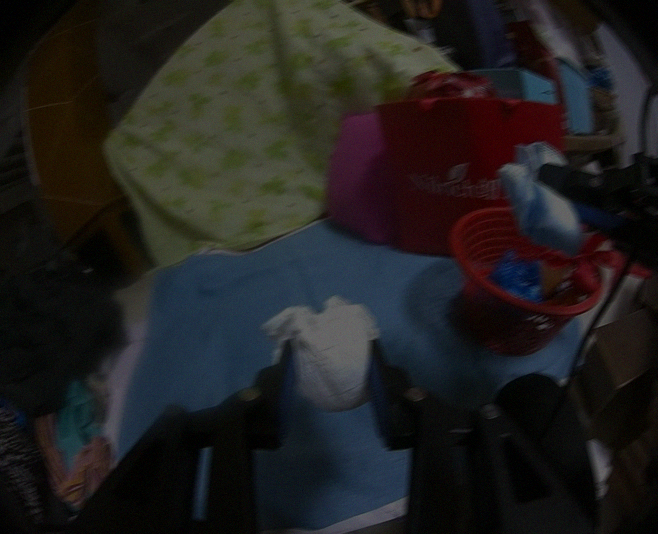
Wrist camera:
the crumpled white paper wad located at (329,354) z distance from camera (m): 0.11
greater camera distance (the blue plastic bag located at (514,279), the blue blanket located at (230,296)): blue blanket
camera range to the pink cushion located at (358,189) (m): 0.59
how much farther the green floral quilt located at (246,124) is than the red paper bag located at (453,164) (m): 0.58
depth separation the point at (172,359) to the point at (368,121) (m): 0.13
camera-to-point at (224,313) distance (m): 0.57
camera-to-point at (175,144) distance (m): 0.87
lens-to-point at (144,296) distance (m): 0.73
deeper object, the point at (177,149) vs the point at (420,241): point at (177,149)
